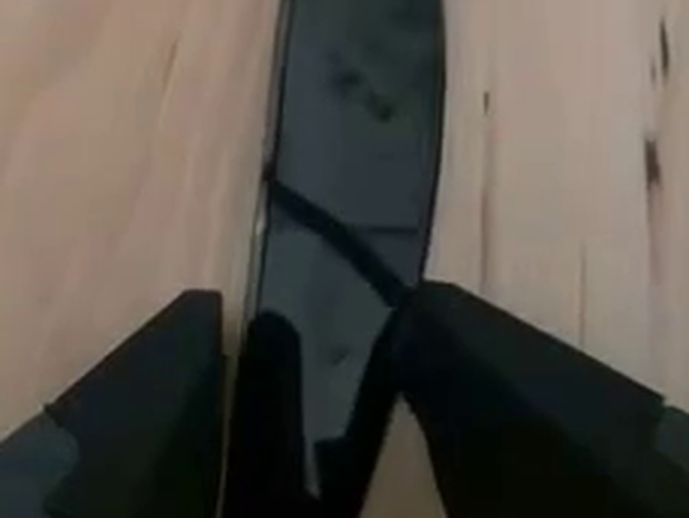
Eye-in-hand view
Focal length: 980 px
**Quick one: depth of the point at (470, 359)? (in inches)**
Roughly 3.5 inches from the viewpoint.

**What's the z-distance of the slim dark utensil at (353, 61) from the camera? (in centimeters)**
About 9.6 centimeters.

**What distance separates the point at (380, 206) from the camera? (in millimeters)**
The camera is 94 millimeters from the point at (380, 206).

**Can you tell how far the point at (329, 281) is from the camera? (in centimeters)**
It's roughly 9.3 centimeters from the lens.

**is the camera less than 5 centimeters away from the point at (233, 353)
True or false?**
False.

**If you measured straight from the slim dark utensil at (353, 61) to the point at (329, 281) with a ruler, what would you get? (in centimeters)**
2.2 centimeters or so.

